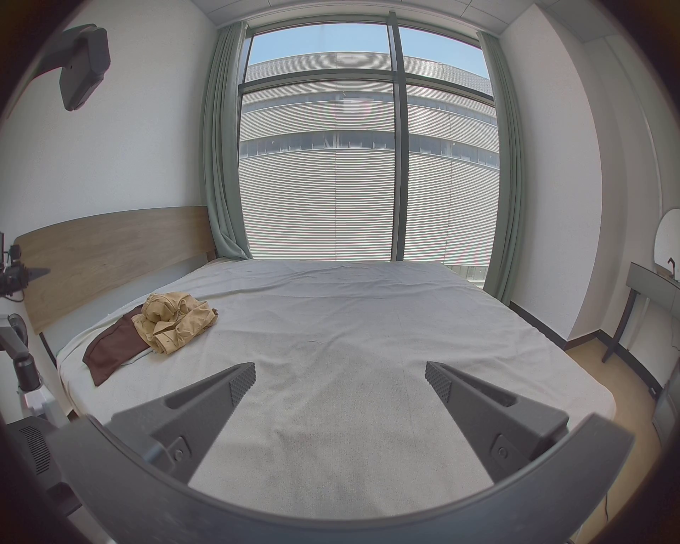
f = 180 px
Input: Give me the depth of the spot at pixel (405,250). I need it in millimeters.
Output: Roughly 1444 mm from the viewpoint.
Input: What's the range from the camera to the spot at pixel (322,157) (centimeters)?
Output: Approximately 132.7 cm.
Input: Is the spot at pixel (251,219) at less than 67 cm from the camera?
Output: no
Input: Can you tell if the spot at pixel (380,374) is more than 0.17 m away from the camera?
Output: yes
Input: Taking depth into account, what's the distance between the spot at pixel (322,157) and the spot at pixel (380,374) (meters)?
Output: Roughly 1.509 m in a straight line.
